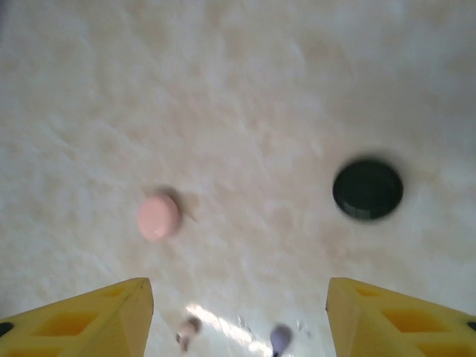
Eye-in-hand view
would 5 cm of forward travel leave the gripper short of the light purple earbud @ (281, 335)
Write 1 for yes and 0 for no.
1
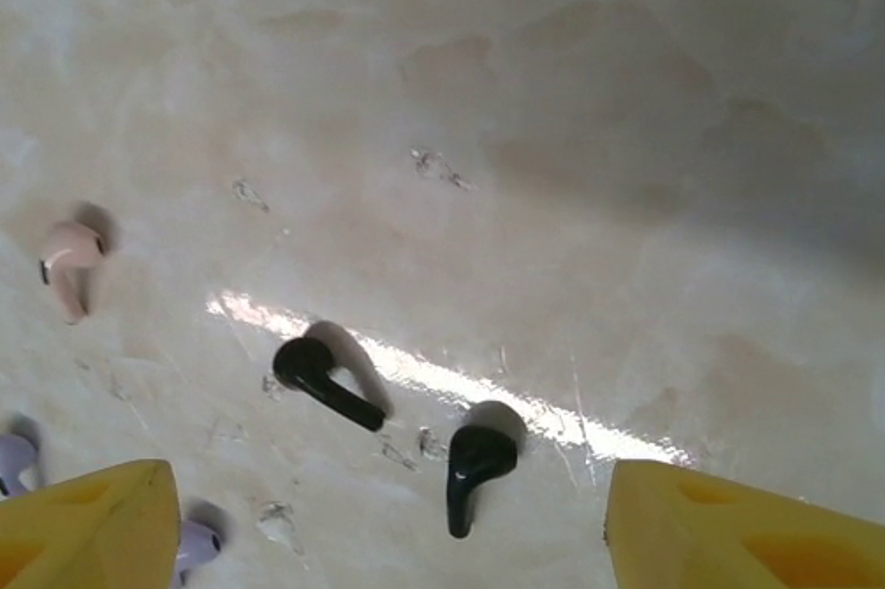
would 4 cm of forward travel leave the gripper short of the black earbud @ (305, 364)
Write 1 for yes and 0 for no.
1
